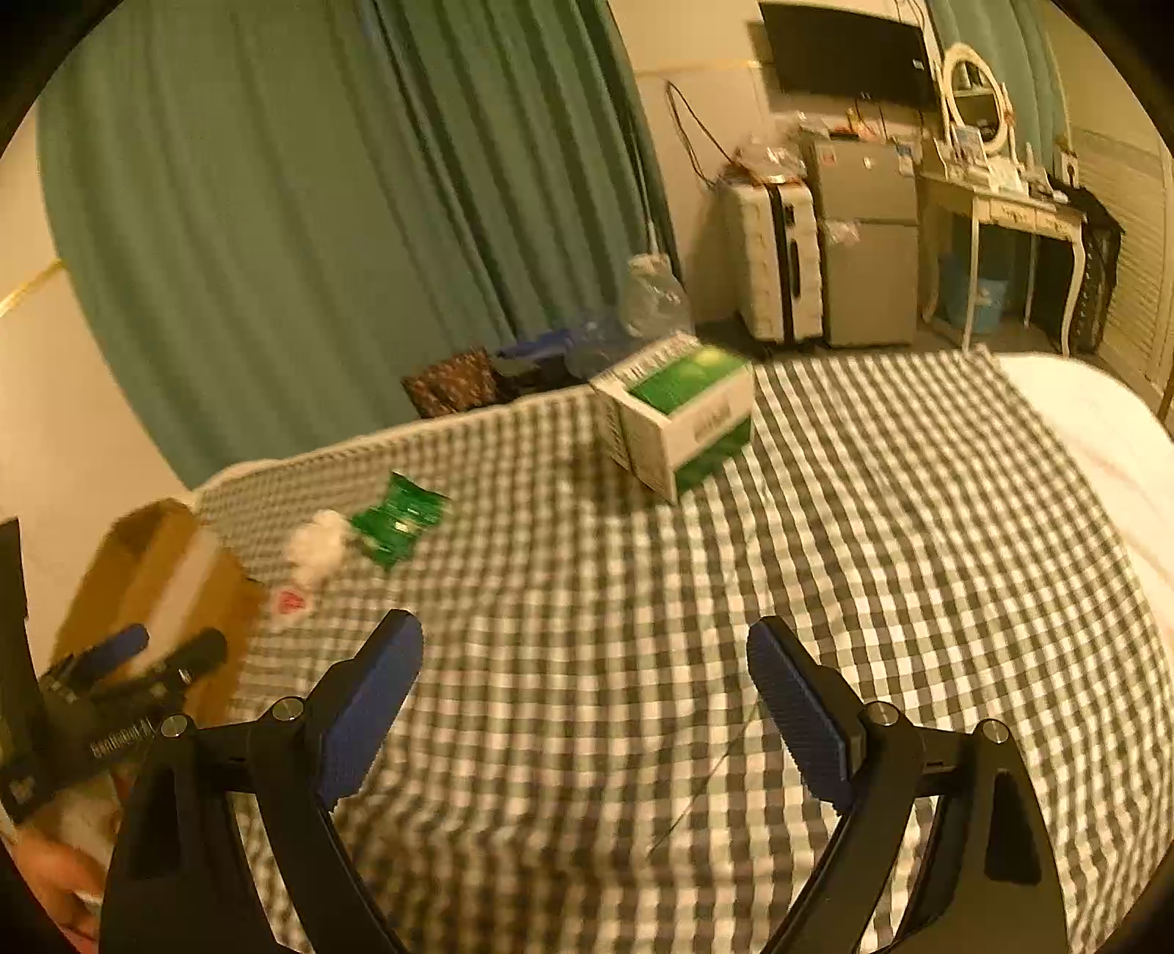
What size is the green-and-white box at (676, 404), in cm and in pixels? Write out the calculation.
True span ≈ 9.9 cm
Opposite edges: (637, 354), (722, 462)
Span in the image = √((722 - 637)² + (462 - 354)²) = 137 px
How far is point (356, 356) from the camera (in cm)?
113.4
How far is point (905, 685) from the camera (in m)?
0.177
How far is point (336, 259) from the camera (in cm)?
103.0
